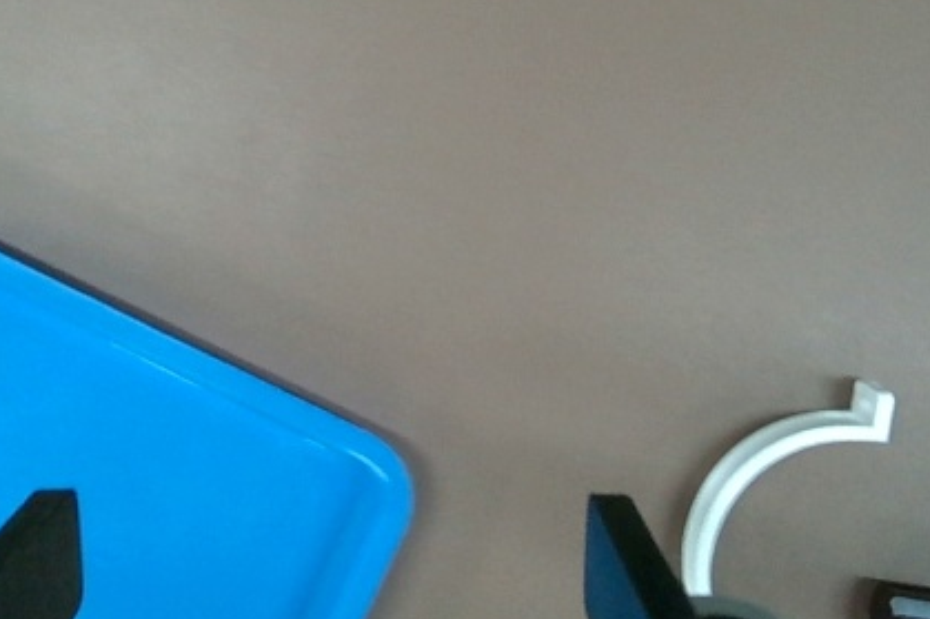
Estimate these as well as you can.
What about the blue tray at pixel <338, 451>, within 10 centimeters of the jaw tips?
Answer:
nope
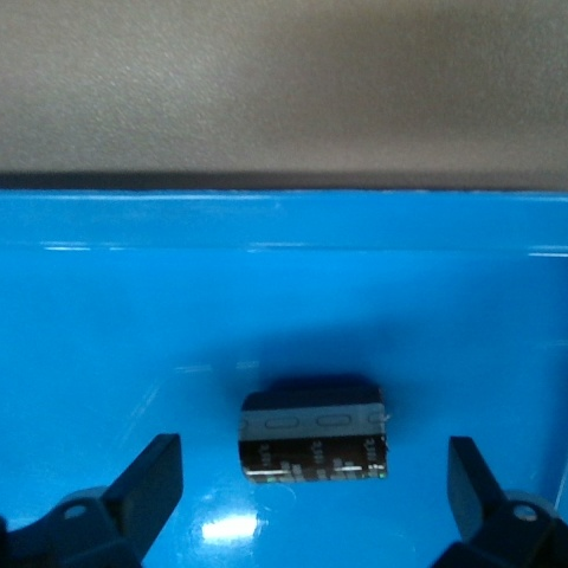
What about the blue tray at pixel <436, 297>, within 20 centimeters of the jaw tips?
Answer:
yep
